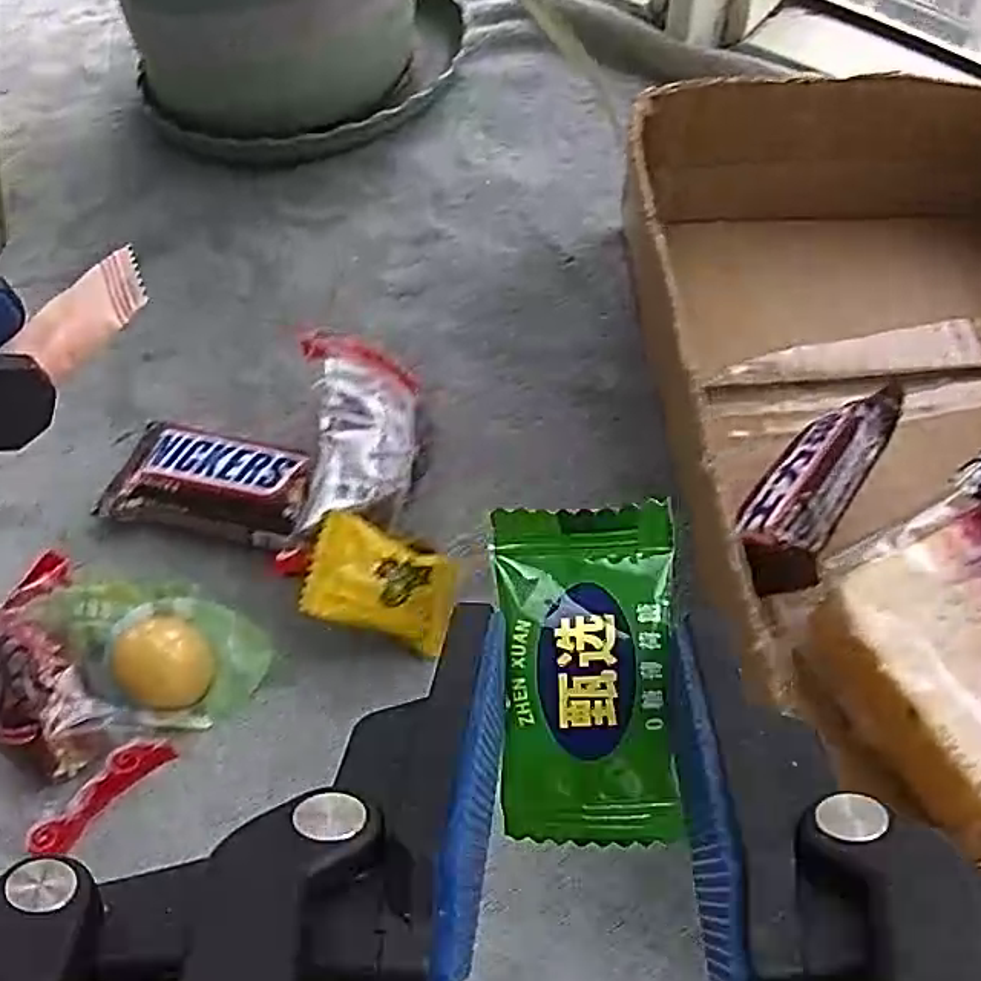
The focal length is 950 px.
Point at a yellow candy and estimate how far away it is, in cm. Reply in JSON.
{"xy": [379, 581], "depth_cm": 24.3}
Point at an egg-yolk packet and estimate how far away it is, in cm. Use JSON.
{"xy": [163, 656], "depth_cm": 23.5}
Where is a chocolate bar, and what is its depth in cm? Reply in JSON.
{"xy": [814, 474], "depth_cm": 25.4}
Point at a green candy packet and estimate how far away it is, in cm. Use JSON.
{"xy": [586, 681], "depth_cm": 12.0}
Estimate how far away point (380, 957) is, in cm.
6.6
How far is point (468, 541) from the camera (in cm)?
27.9
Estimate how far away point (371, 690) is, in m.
0.251
